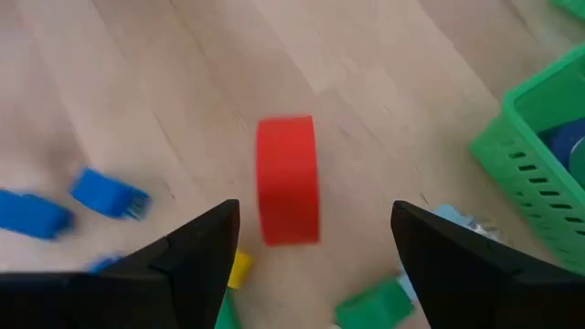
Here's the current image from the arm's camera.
What's the left-right and up-down distance between where the gripper is pointing and the green basket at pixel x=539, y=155? Roughly is fine. Don't use digits. Answer: four inches to the right, one inch up
Is the blue stapler left or right of the robot hand? Answer: left
Are you pointing at the red tape roll closely enough that the miss is under 1 inch? Answer: yep
